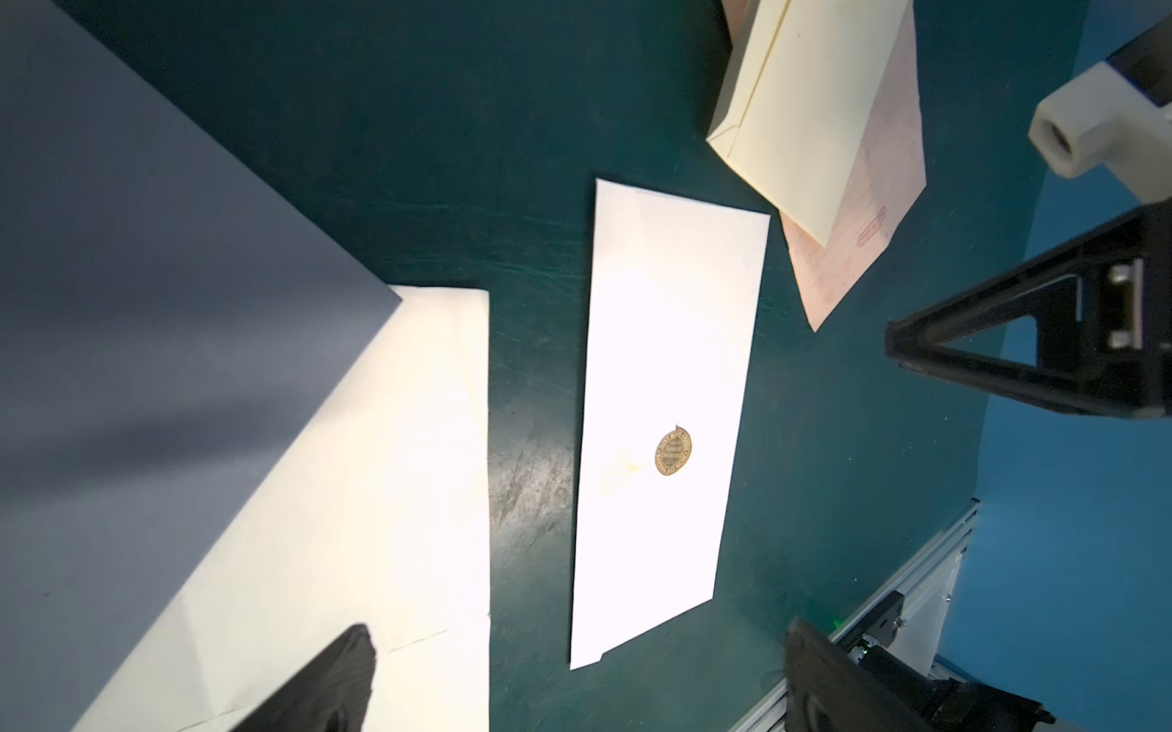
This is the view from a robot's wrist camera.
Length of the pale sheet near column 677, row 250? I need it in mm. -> ~218 millimetres.
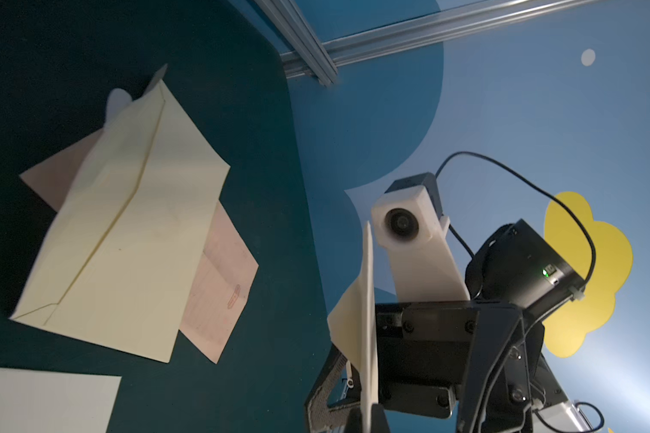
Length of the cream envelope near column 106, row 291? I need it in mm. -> ~217 millimetres.
